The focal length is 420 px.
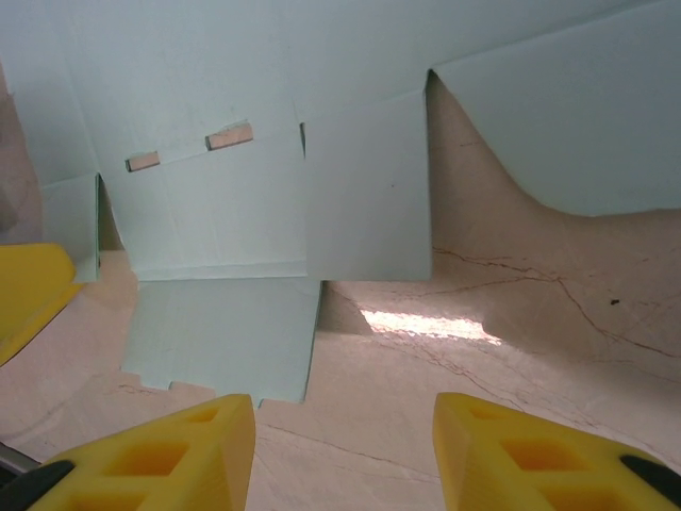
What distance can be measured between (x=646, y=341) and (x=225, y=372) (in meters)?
0.118

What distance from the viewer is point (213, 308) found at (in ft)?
0.500

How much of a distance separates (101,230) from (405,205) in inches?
5.66

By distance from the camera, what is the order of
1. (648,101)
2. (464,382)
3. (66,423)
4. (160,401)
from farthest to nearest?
(66,423) > (160,401) > (464,382) > (648,101)

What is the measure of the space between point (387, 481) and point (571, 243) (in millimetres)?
100

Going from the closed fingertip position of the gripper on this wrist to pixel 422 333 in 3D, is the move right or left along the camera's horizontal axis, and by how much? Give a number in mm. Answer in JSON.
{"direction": "right", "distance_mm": 24}

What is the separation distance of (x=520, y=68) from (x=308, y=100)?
5.5cm

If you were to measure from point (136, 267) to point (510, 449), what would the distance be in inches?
6.33

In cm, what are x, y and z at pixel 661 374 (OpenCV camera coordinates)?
(7.3, 2.6, 9.3)

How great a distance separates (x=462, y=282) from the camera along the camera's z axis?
0.360ft

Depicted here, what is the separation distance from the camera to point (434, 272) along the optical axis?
0.370 ft

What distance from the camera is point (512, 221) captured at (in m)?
0.099

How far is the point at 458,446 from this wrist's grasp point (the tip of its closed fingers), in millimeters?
27

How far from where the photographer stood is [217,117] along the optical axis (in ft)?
0.439

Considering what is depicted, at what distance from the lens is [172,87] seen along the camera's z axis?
140 mm

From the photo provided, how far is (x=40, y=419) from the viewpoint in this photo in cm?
28.6

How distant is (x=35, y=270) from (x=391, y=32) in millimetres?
141

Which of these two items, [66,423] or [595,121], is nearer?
[595,121]

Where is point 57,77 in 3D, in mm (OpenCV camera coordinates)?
(-113, -73, 169)

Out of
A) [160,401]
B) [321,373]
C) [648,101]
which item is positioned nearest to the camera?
[648,101]

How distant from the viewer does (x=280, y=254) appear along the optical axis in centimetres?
13.7

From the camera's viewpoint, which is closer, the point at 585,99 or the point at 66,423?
the point at 585,99

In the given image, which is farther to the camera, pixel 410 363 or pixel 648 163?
pixel 410 363

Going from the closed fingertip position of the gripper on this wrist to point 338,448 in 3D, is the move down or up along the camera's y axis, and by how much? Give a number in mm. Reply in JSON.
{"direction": "down", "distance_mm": 34}

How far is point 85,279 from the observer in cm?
18.3

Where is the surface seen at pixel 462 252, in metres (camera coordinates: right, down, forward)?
(0.033, -0.001, 0.108)

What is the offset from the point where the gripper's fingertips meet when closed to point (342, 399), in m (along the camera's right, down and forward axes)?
(0.001, 0.013, 0.049)
